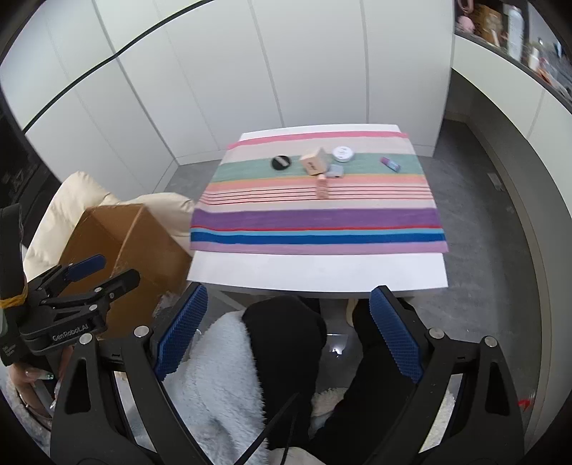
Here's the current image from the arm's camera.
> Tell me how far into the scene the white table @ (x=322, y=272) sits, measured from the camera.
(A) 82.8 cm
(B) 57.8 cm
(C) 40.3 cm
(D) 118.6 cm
(C) 40.3 cm
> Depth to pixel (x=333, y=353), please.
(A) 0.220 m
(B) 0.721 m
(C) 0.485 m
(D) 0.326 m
(B) 0.721 m
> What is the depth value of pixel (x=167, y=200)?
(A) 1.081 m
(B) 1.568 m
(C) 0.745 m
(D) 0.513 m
(D) 0.513 m
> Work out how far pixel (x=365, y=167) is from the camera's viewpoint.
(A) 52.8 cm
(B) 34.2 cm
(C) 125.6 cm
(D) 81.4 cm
(A) 52.8 cm
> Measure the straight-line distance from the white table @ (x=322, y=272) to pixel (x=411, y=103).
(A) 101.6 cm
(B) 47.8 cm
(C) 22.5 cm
(A) 101.6 cm
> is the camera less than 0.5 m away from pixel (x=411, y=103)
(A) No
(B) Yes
(A) No
